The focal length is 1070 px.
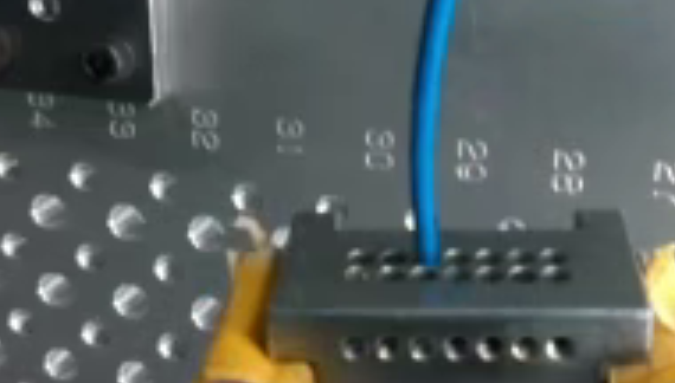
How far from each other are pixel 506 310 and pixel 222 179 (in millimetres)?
141

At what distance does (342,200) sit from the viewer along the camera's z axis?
231 millimetres

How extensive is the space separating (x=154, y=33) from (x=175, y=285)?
0.061m

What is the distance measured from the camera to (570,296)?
0.350 feet

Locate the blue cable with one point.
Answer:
[452, 5]

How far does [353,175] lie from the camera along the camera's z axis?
0.228m

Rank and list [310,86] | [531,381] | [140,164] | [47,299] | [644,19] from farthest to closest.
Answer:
[47,299]
[140,164]
[310,86]
[644,19]
[531,381]

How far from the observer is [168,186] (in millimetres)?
246

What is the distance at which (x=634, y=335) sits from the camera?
0.105m

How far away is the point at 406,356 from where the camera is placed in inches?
4.26

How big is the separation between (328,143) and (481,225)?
0.037m

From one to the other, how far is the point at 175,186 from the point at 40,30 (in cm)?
4.4

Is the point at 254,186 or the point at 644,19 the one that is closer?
the point at 644,19

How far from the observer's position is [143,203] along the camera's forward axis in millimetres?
249

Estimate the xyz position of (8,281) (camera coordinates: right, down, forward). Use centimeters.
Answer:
(-7.9, 2.2, 27.0)

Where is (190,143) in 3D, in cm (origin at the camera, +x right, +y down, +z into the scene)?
(-3.2, -1.1, 23.9)

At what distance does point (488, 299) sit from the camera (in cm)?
10.7

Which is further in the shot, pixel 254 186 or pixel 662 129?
pixel 254 186
